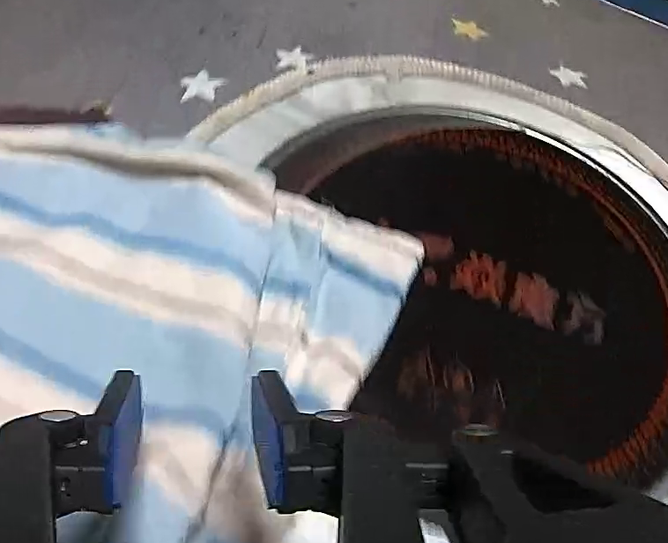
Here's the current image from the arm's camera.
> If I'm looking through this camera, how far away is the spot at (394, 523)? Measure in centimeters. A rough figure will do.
7 centimeters.
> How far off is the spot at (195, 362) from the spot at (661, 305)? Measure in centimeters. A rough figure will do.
About 21 centimeters apart.
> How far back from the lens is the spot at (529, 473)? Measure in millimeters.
83 millimeters from the camera.
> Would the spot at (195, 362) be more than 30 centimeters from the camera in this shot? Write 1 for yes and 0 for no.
0
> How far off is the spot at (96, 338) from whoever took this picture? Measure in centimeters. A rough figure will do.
Roughly 23 centimeters from the viewpoint.
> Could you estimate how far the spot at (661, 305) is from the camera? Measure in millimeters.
285 millimeters.
